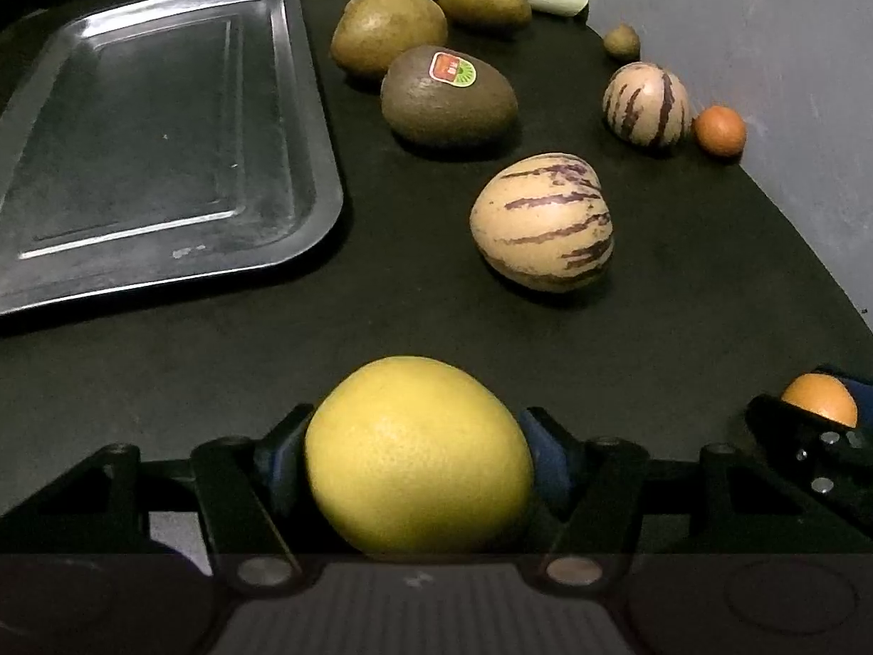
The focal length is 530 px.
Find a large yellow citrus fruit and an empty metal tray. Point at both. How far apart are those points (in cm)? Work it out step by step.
Large yellow citrus fruit: pixel (419, 455), depth ~ 11.4 cm
Empty metal tray: pixel (144, 145), depth ~ 25.3 cm
Offset across the image ~ 18.9 cm
Depth offset = 25.3 - 11.4 = 13.9 cm
Total distance = sqrt(offset across the image**2 + depth offset**2) = sqrt(18.9**2 + 13.9**2) = 23.5 cm
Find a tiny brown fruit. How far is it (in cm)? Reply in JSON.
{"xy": [621, 42], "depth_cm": 32.2}
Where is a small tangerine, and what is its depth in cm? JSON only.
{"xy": [719, 129], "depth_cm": 26.5}
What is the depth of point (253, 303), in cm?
19.9
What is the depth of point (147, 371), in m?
0.18
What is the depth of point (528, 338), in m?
0.20
